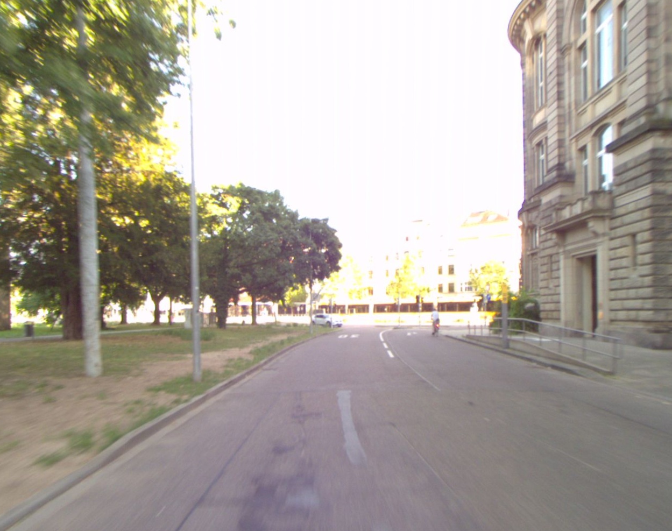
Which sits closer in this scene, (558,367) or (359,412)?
(359,412)

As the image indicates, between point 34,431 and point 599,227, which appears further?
point 599,227

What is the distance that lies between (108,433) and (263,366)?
8268 mm

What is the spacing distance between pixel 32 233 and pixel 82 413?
17.8 metres

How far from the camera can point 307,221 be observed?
1366 inches

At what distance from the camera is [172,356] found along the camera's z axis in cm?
1674

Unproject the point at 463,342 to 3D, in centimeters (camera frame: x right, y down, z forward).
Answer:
(632, 397, 2451)

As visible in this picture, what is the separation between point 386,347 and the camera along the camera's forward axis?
2189 cm

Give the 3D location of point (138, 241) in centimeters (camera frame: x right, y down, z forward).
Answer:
(-824, -89, 2028)

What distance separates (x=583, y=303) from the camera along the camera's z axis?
1941cm

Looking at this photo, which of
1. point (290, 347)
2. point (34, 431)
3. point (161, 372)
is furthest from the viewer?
point (290, 347)

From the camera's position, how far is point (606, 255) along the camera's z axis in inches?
677

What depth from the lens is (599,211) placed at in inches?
682

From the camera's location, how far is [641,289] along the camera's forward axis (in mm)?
15339

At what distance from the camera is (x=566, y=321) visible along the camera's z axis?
19790 millimetres

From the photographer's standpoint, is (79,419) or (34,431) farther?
(79,419)

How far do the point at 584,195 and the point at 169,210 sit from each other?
1721cm

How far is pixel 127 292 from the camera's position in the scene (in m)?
20.6

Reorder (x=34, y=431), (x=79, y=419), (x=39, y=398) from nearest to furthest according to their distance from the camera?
1. (x=34, y=431)
2. (x=79, y=419)
3. (x=39, y=398)

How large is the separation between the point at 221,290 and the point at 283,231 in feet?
21.4

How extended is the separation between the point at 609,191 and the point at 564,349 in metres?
6.70

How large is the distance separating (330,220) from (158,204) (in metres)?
16.1

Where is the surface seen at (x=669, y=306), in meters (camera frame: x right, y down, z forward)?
(9.79, 1.28, 14.70)
